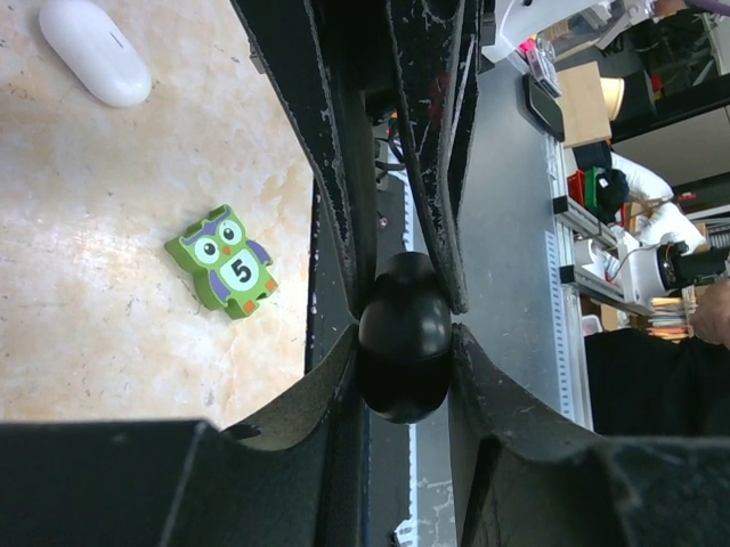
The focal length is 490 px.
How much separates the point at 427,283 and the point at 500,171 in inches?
24.54

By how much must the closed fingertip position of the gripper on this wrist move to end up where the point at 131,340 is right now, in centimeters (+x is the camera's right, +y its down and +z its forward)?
(-15.2, 2.1, 15.9)

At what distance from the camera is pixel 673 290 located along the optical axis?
955 millimetres

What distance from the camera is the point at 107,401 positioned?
0.958ft

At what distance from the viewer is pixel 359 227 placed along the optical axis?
128 mm

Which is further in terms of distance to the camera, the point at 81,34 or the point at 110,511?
the point at 81,34

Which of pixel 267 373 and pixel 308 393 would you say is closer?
pixel 308 393

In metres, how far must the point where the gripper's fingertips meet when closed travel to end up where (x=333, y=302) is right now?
0.282

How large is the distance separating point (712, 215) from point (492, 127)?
362.5cm

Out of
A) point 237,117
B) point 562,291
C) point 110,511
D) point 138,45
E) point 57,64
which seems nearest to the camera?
point 110,511

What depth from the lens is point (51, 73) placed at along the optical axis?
30.4cm

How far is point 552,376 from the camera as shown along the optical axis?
71.1 cm

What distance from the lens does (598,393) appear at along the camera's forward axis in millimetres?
937

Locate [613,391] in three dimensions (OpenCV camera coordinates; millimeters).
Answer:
(487, 232, 925)

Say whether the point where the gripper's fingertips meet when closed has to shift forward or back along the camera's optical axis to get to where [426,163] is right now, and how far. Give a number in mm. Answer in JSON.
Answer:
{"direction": "back", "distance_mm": 32}

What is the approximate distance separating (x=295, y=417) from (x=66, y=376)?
0.824 ft

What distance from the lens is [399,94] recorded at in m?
0.110

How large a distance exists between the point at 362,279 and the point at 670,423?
948 mm

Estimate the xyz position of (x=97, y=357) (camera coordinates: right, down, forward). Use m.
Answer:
(-0.151, 0.048, 0.292)

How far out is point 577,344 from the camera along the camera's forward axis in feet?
2.638

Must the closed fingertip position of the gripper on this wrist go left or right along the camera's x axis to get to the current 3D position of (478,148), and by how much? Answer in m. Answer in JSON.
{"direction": "right", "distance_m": 0.144}

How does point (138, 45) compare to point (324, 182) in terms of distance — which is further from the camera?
point (138, 45)

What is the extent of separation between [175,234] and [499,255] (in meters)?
0.440

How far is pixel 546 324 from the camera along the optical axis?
2.396ft

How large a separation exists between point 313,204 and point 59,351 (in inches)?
8.75

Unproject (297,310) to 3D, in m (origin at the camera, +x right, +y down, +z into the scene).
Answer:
(-0.053, 0.030, 0.401)

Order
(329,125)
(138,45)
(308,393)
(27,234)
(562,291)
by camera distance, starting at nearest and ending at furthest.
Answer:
1. (308,393)
2. (329,125)
3. (27,234)
4. (138,45)
5. (562,291)
